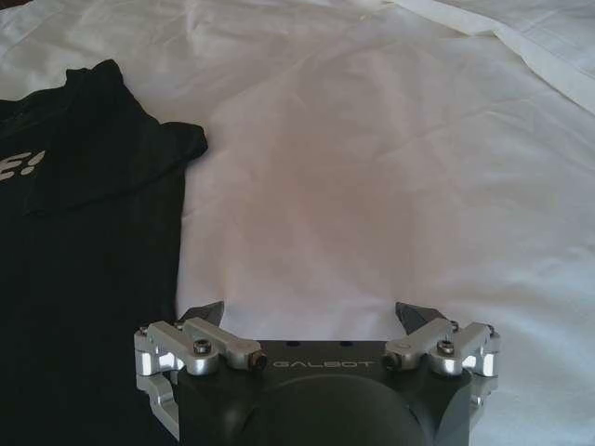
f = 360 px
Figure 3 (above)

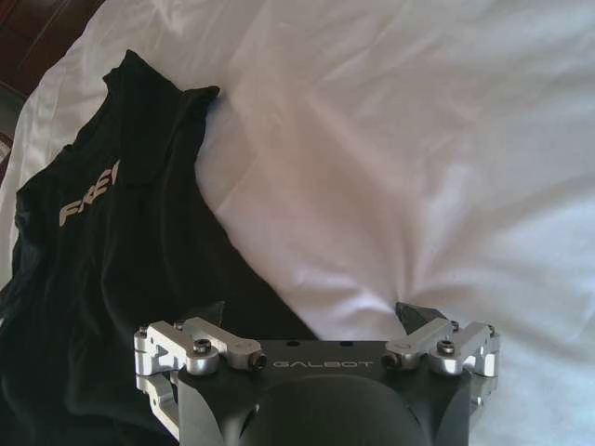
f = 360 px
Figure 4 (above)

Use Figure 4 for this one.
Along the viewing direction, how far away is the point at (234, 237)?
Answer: 30.7 cm.
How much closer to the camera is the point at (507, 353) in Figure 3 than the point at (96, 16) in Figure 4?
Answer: 99.3 cm.
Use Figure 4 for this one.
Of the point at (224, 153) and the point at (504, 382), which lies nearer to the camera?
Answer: The point at (504, 382).
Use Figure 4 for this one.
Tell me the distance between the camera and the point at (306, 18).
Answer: 34.9 cm.
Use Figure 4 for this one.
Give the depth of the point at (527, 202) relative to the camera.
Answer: 19.5 cm.
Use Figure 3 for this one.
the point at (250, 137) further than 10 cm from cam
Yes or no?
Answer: Yes.
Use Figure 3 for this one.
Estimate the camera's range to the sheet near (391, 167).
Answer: 28.0 cm.
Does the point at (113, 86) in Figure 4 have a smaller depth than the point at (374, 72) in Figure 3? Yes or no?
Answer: No.
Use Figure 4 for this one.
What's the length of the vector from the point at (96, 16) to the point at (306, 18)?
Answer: 116.4 cm.
